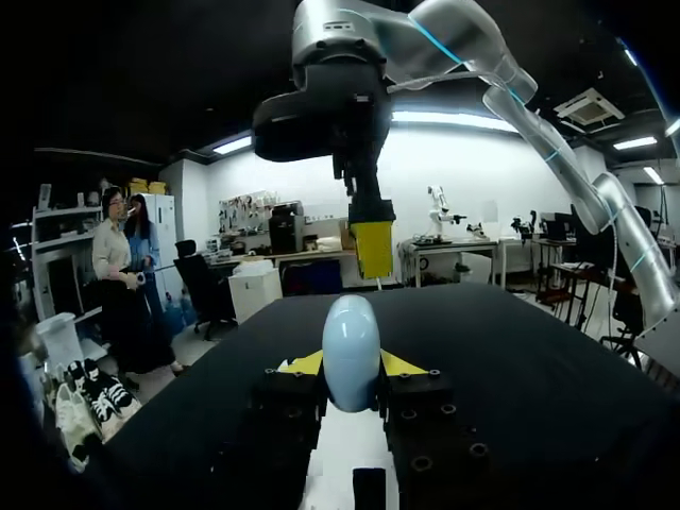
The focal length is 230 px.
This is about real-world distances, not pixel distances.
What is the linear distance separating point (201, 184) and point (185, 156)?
24.54 inches

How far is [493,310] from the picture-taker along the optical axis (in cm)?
42.0

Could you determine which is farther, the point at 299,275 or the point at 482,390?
the point at 299,275

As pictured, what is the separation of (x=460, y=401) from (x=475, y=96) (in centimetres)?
348.2

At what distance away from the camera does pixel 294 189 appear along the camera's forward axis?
3041mm

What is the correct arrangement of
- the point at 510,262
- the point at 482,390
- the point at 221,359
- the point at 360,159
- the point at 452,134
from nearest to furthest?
the point at 360,159 < the point at 482,390 < the point at 221,359 < the point at 452,134 < the point at 510,262

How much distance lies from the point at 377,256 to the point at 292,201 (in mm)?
3079

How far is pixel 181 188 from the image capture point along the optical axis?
2.567 m

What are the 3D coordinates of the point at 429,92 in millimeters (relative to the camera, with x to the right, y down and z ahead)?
(972, -2291, 2159)

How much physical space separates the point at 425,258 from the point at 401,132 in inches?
73.61

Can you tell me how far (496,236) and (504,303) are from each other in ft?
7.701

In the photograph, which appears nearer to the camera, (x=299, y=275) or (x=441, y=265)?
(x=299, y=275)

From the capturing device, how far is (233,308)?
7.229ft

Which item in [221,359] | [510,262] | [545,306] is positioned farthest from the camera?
[510,262]

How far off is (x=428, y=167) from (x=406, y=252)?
1332mm

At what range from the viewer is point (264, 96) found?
235.7 centimetres

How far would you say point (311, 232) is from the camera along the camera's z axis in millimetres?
2985

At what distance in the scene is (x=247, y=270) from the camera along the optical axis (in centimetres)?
206.1

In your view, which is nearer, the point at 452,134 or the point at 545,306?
the point at 545,306

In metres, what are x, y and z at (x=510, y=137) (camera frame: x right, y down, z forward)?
(2.571, -2.162, 2.588)

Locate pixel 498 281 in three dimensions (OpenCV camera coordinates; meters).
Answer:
(2.006, 0.187, 2.684)

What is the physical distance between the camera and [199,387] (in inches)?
9.21

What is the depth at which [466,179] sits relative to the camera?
2.779 meters
